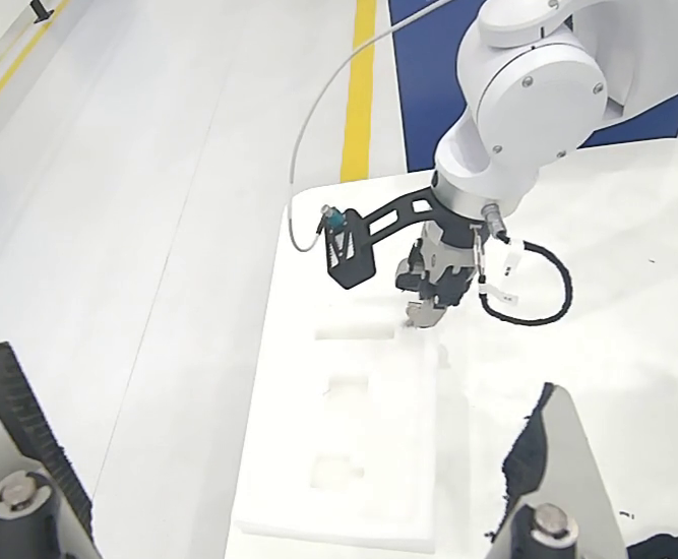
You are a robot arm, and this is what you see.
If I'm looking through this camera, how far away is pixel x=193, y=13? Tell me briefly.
The z-distance from the camera to pixel x=193, y=13 is 122.4 in.
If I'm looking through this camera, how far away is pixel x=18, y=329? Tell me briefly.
The z-distance from the camera to pixel x=18, y=329 is 65.7 in.
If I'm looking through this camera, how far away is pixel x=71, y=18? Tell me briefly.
The z-distance from the camera to pixel x=71, y=18 is 144.2 in.
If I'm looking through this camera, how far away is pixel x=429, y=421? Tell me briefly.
The z-distance from the camera to pixel x=429, y=421 is 19.3 in.
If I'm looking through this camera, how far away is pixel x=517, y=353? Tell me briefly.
The z-distance from the camera to pixel x=517, y=353 is 22.3 in.
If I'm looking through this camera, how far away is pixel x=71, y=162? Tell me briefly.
The z-distance from the camera to pixel x=71, y=162 is 92.2 in.
